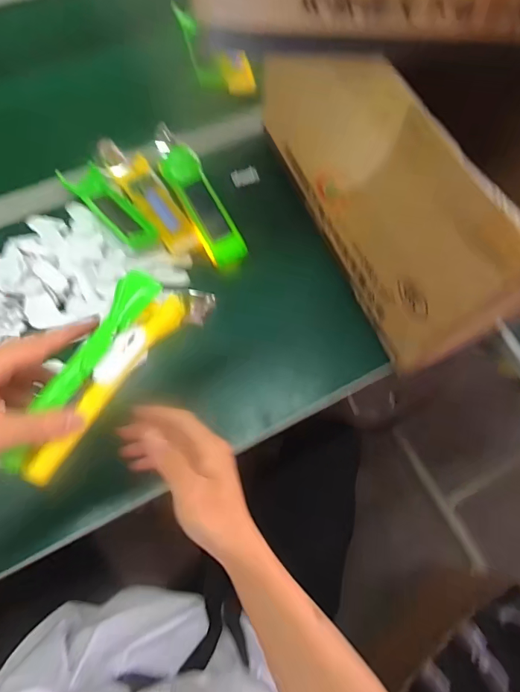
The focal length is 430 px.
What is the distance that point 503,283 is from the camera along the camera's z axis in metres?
0.32

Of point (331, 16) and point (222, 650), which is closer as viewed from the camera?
point (331, 16)

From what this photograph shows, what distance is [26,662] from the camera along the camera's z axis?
0.49m

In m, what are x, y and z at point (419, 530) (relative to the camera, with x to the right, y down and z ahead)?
(0.404, 0.466, 1.080)

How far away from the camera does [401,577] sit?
1053 millimetres

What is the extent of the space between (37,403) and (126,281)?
106 millimetres

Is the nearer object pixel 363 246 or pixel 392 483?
pixel 363 246

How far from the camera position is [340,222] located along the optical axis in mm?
506

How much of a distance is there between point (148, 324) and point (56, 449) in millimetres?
109

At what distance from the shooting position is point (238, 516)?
1.182ft

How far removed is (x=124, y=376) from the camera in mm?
320

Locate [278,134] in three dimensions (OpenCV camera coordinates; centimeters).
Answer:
(2.5, -29.1, 58.6)

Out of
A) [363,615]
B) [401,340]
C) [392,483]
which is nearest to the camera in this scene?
[401,340]

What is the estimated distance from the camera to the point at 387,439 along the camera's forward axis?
122.7 cm

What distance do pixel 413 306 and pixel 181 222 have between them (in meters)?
0.30

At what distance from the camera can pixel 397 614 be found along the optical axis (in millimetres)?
1012

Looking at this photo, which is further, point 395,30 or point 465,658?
point 465,658

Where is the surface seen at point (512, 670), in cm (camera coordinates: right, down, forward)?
(45.2, 58.0, 76.4)

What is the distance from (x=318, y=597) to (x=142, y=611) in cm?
24.0

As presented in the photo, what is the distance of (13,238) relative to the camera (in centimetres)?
54.9

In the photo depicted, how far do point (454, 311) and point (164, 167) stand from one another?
0.40 metres

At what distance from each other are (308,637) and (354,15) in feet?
1.52

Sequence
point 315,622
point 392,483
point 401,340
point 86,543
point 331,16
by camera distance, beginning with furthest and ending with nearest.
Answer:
point 392,483 → point 86,543 → point 401,340 → point 315,622 → point 331,16
